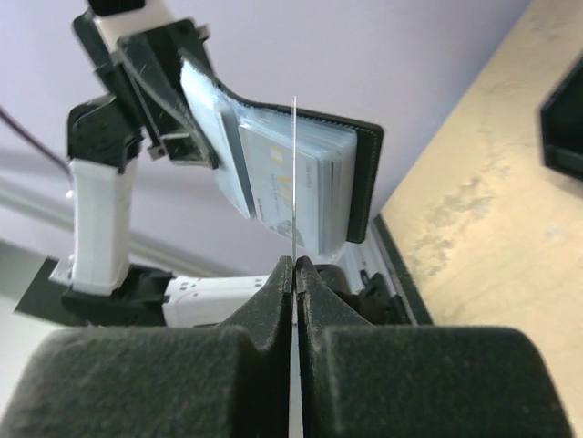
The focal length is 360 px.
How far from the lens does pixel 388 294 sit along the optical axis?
23.16 inches

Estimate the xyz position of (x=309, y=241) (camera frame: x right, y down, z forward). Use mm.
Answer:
(7, 11, 227)

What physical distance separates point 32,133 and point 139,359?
833 mm

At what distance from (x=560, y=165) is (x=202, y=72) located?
35.2 centimetres

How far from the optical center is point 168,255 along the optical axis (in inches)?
32.13

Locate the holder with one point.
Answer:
(365, 182)

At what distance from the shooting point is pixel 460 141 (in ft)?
1.914

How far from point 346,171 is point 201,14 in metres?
0.541

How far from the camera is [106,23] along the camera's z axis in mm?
275

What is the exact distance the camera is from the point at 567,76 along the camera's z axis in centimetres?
33.3

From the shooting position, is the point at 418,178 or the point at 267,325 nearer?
the point at 267,325

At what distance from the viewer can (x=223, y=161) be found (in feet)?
0.786

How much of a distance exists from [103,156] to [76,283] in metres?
0.173

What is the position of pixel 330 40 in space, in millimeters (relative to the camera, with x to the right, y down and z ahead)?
(56, -316, 613)

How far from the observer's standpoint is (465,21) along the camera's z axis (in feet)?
1.955

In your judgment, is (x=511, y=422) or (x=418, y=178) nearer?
(x=511, y=422)

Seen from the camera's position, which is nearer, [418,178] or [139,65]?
[139,65]

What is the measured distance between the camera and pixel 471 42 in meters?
0.611
